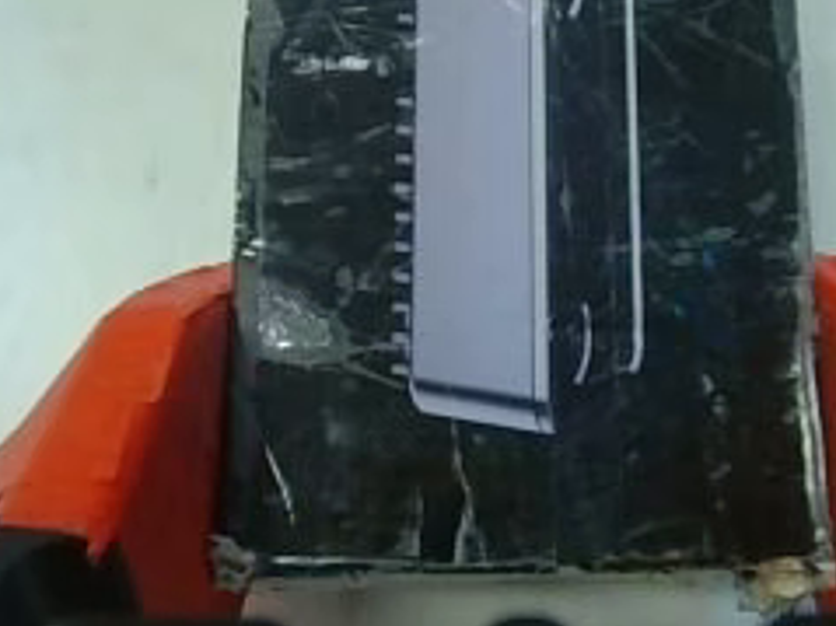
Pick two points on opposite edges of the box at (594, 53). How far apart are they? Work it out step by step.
Physical size ~ 6.0 cm
Edge pixels: (248, 47), (794, 58)
Size in the image = sqrt((794 - 248)**2 + (58 - 47)**2) = 546 px
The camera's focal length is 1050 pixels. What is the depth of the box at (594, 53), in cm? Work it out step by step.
Depth = focal length * physical size / size in the image = 1050 * 6.0 / 546 = 11.5 cm
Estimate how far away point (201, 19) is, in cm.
16.3
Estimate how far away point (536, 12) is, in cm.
11.7
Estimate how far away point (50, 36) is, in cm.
15.6
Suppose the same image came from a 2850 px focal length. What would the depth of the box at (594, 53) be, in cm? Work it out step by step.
Depth = focal length * physical size / size in the image = 2850 * 6.0 / 546 = 31.3 cm
